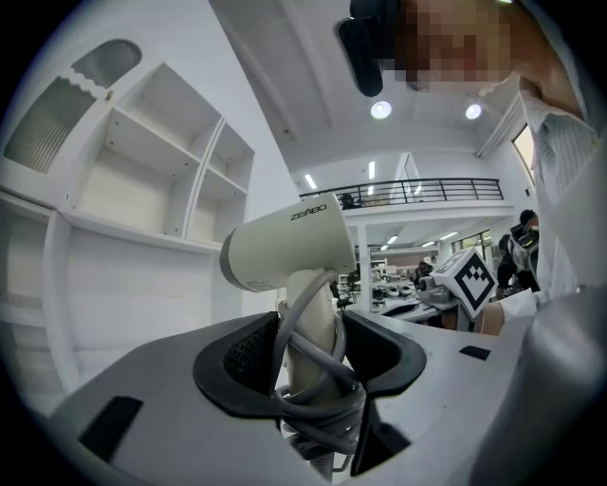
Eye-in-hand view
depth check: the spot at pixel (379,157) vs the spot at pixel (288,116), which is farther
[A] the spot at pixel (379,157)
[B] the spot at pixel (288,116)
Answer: A
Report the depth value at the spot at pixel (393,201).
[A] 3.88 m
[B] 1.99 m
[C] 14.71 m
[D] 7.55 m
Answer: A
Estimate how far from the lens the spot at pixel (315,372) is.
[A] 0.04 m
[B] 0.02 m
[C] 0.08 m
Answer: C
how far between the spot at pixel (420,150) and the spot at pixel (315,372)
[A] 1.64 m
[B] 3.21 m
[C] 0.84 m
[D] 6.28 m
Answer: D
